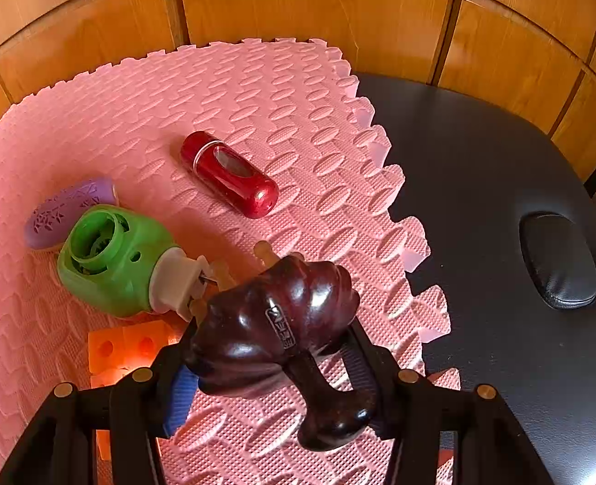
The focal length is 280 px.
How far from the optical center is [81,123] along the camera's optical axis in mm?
208

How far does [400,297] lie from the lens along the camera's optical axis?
0.137 meters

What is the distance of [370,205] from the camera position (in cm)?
16.8

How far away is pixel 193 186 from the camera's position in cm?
16.8

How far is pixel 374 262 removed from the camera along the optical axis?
147 millimetres

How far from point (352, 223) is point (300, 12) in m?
0.316

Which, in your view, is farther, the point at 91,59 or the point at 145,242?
the point at 91,59

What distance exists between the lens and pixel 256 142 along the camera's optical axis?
0.191 metres

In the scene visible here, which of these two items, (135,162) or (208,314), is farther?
(135,162)

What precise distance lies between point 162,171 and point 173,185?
1.8 centimetres

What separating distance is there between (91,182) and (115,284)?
8.4cm

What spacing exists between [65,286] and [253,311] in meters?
0.097

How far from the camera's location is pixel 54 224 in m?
0.117

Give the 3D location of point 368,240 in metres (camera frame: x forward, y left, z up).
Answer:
(0.155, -0.040, 0.001)

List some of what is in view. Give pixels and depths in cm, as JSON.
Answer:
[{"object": "red cylinder", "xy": [230, 175], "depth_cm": 14.4}]

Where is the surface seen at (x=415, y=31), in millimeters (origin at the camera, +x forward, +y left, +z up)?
(297, -177, 302)

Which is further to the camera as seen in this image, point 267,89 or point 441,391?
point 267,89

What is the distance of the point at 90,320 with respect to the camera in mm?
117
